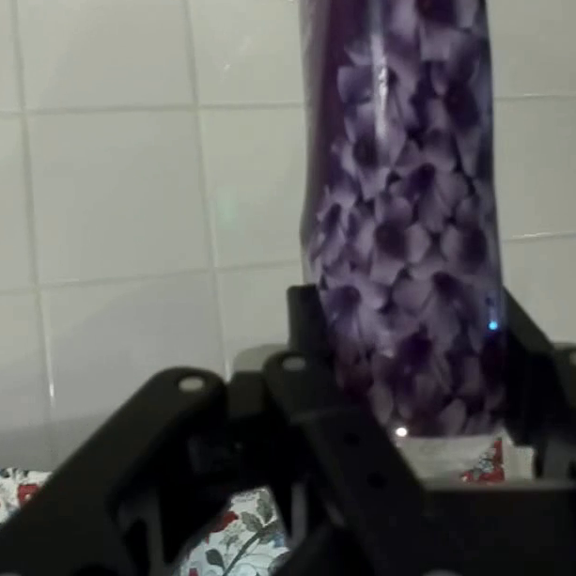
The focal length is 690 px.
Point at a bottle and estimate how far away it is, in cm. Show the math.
Position in the image: (405, 133)
Opposite edges: (308, 173), (493, 162)
Span in pixels = √((493 − 308)² + (173 − 162)²) = 185 px
True span ≈ 3.7 cm
Distance from the camera = focal length × true span / span in pixels = 690 × 3.7 / 185 = 13.8 cm
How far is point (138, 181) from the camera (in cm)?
44.7
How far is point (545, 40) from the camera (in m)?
0.546
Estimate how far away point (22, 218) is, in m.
0.426
